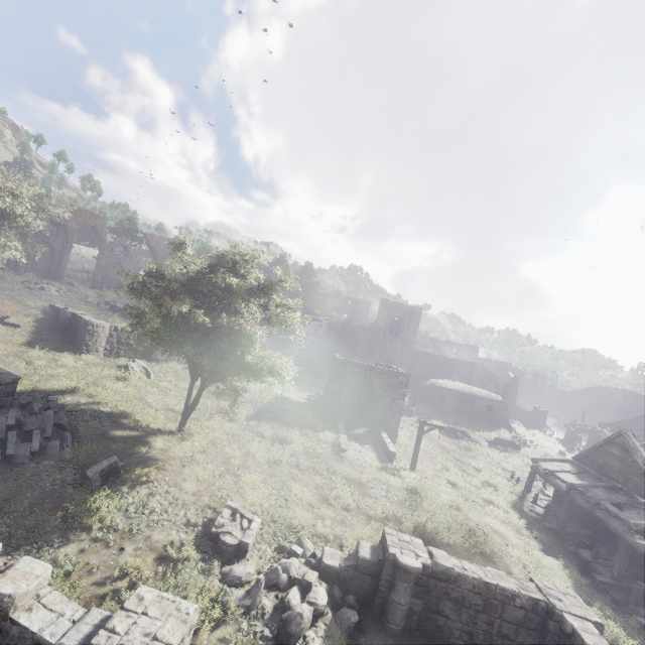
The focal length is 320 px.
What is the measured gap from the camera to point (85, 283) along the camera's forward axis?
51.6 metres

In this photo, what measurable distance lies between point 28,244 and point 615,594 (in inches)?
1667

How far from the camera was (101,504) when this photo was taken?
32.5 ft

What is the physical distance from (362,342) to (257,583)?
3811 centimetres

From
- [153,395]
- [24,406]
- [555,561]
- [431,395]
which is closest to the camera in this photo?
[24,406]

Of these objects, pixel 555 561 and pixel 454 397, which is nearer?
pixel 555 561

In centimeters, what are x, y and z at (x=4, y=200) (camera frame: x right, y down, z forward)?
(-1752, -675, 1777)

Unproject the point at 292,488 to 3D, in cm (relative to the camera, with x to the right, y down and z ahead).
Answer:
(-133, 744, 1448)

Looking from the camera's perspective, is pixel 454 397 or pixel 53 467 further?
pixel 454 397

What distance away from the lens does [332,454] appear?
18.5 meters

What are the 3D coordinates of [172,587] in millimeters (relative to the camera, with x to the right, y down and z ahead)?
(-3865, 6832, 8328)

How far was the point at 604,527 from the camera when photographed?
18.1 metres

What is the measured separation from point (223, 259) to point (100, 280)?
126ft

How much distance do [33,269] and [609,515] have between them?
54.8 metres

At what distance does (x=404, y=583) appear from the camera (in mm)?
9258

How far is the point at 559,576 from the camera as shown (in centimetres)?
1353

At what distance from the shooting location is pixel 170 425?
1641 centimetres

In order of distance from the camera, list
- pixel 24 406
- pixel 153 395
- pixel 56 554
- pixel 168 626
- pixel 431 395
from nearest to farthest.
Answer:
pixel 168 626 < pixel 56 554 < pixel 24 406 < pixel 153 395 < pixel 431 395

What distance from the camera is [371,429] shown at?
2491 cm

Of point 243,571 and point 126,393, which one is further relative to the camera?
point 126,393

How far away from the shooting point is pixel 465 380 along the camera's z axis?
1790 inches

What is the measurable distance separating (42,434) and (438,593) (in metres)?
14.8

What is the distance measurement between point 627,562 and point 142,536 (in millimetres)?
20198
